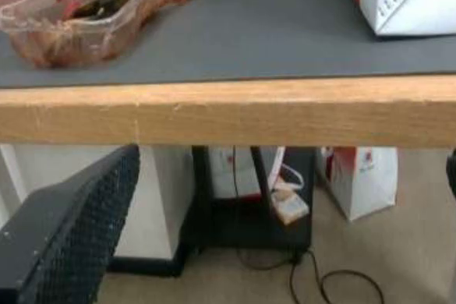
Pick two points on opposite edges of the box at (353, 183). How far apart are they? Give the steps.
Physical size ≈ 26.1 cm
Edge pixels: (326, 184), (396, 183)
Size in pixels = √((396 - 326)² + (184 - 183)²) = 70 px
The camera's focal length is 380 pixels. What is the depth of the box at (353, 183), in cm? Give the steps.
Distance = focal length × physical size / size in pixels = 380 × 26.1 / 70 = 141.7 cm
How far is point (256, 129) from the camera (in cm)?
21.7
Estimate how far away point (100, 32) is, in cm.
25.8
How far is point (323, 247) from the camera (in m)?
1.272
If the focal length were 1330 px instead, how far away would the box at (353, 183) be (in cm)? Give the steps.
Distance = focal length × physical size / size in pixels = 1330 × 26.1 / 70 = 495.9 cm
